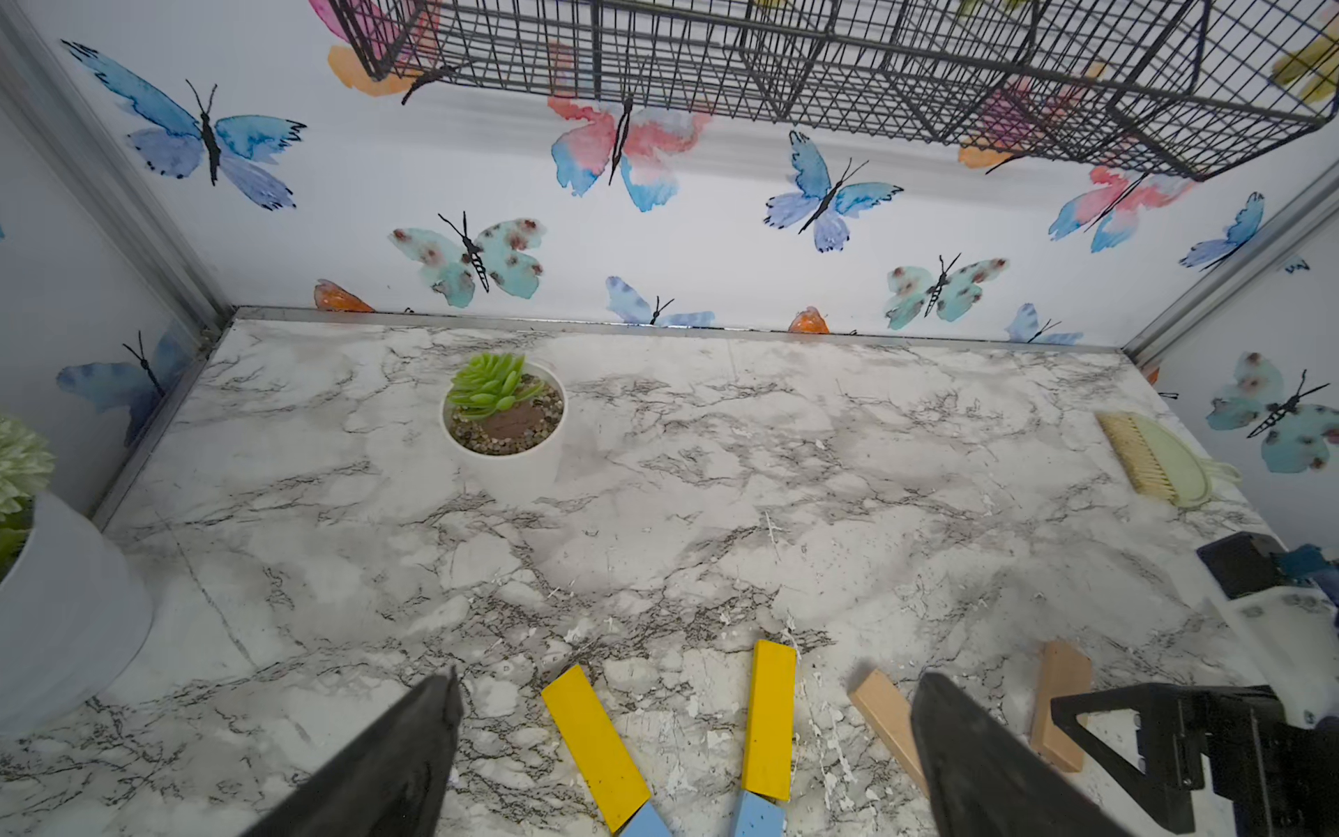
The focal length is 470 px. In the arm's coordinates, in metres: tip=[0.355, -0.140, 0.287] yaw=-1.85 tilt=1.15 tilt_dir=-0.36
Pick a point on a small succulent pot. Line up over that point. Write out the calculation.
Small succulent pot: at (504, 443)
Spot straight below the gripper: (605, 782)
Offset right in the picture ~ -0.095 m
Offset up in the picture ~ 0.185 m
Picture right, in the arm's axes = (cos(yaw), sin(yaw)) = (cos(-1.85), sin(-1.85)) = (-0.276, -0.961)
Picture up, in the arm's axes = (-sin(yaw), cos(yaw)) = (0.961, -0.276)
Move = offset right * picture right + offset up * picture up = -0.095 * (-0.276, -0.961) + 0.185 * (0.961, -0.276) = (0.204, 0.040) m
Target = tip + move = (0.355, -0.140) + (0.204, 0.040) = (0.559, -0.100) m
Distance to move = sqrt(0.204**2 + 0.040**2) = 0.208 m
Lined up to begin with (within 0.02 m)? 0.208 >= 0.02, so no
